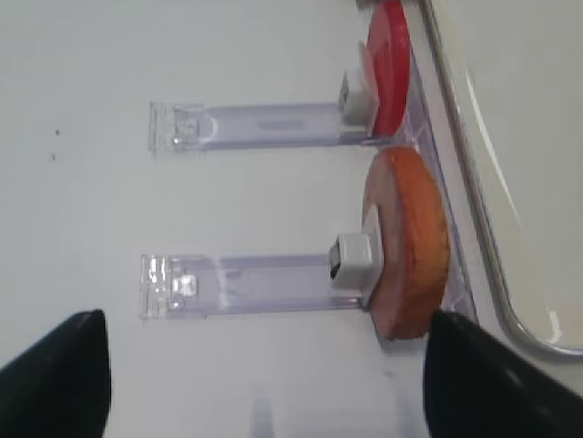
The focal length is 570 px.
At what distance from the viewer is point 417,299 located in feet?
0.83

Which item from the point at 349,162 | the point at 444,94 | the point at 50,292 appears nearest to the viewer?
the point at 50,292

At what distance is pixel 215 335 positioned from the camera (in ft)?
1.04

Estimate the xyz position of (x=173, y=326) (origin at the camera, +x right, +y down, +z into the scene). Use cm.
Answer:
(-6.6, 6.0, 31.9)

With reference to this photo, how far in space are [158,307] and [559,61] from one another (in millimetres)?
329

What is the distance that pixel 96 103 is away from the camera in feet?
1.27

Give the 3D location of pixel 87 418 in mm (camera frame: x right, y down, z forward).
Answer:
(-38, 37, 106)

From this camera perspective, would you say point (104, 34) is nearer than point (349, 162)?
No

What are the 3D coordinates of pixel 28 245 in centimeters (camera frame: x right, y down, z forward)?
(-15.7, 1.6, 33.7)

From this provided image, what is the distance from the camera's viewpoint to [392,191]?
267 mm

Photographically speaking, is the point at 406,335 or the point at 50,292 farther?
the point at 50,292

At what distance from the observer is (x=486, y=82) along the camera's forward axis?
41.3 cm

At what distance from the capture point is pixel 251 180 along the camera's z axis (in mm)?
366

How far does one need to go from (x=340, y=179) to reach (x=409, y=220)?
0.405 feet

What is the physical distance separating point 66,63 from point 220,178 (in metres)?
0.15

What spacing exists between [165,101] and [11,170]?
110 millimetres

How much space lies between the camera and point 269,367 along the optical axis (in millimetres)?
312

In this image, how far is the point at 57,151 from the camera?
368mm

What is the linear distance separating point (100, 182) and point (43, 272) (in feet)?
0.22

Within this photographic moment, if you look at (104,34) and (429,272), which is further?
(104,34)

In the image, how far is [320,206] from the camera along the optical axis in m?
0.36

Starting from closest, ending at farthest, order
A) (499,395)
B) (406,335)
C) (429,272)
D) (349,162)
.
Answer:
(499,395)
(429,272)
(406,335)
(349,162)

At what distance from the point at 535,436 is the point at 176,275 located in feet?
0.90
